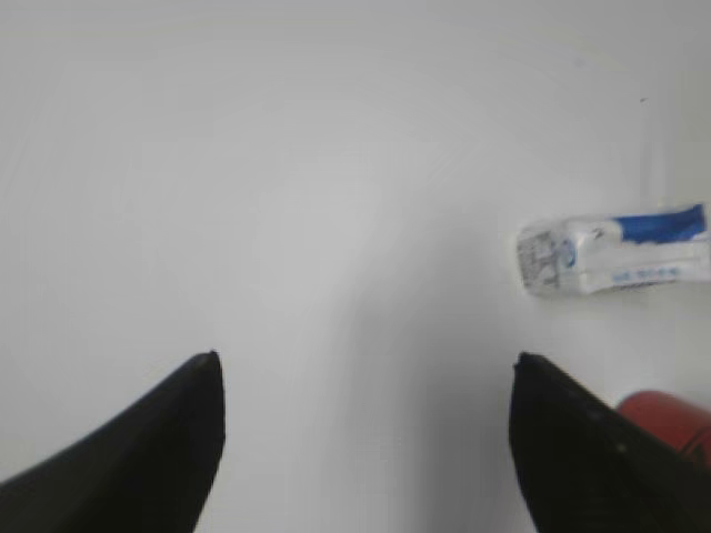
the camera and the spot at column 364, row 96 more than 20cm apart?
Yes.

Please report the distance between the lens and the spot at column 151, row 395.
9.8cm.

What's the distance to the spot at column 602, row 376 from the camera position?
36.3cm.

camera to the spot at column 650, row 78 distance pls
37.3cm.

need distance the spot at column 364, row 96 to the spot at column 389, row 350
17.7cm.

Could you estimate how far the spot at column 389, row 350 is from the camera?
37.1cm.

